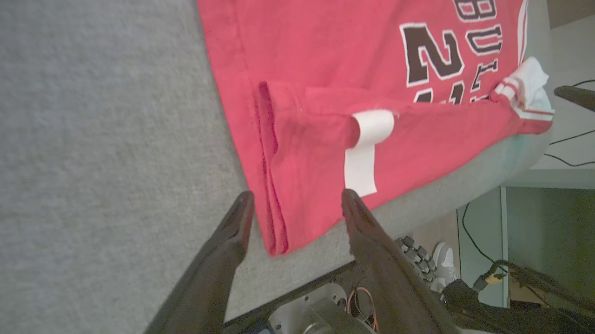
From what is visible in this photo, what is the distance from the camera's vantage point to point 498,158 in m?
0.291

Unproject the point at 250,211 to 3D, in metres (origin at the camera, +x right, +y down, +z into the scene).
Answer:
(-0.019, 0.014, 0.093)

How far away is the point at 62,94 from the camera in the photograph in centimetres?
8.1

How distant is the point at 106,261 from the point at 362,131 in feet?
0.463

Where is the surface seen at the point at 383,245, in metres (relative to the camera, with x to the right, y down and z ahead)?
(0.029, 0.023, 0.076)

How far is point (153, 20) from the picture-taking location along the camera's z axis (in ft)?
0.302

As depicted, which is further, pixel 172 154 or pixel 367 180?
pixel 367 180

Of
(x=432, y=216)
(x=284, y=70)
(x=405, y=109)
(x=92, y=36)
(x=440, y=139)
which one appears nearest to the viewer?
(x=92, y=36)

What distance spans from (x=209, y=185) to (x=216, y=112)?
36mm

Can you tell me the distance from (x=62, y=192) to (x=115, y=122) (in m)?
0.034

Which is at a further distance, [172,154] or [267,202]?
[267,202]

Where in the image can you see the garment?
(316, 55)

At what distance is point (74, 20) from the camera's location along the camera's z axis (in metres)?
0.080

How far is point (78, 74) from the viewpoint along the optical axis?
3.25 inches

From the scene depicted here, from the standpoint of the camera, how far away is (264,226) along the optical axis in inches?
5.03

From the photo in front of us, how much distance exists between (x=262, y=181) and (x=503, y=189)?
104.6cm

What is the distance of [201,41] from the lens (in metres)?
0.102

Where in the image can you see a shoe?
(441, 260)

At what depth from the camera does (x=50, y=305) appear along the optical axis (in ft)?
0.293
